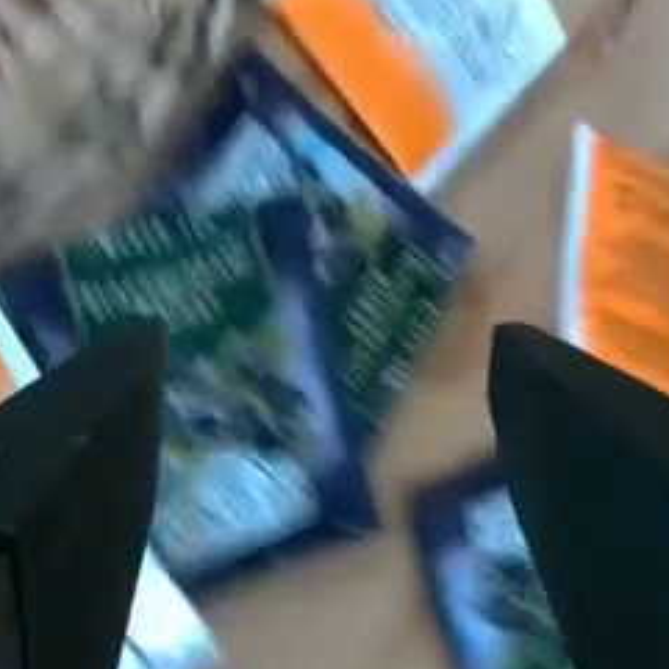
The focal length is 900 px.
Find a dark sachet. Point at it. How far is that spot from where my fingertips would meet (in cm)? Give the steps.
Where the fingertips would meet: pixel (348, 367), depth: about 11.0 cm
Dark sachet: pixel (267, 495), depth: about 18.2 cm
Forward = object depth - fingertip depth = 18.2 - 11.0 = 7.2 cm
Right of the fingertips: about -0.9 cm
Down from the fingertips: about 3.9 cm
Straight-line distance = sqrt(forward^2 + right^2 + down^2) = sqrt(7.2^2 + (-0.9)^2 + 3.9^2) = 8.2 cm
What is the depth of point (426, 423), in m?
0.211
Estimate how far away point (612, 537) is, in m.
0.078
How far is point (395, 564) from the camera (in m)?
0.198
